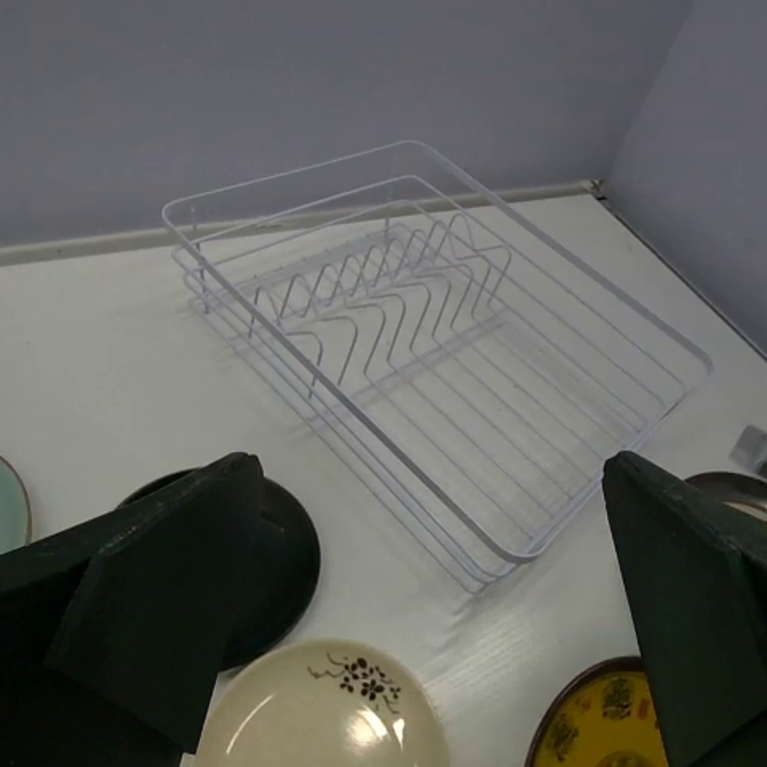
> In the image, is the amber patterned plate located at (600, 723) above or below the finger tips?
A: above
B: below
B
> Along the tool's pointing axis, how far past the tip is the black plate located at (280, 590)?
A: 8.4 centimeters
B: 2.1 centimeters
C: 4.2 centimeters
A
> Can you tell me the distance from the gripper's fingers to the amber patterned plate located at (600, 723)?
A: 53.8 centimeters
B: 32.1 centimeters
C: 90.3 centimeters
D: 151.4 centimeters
B
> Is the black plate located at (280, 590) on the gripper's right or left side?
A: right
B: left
B
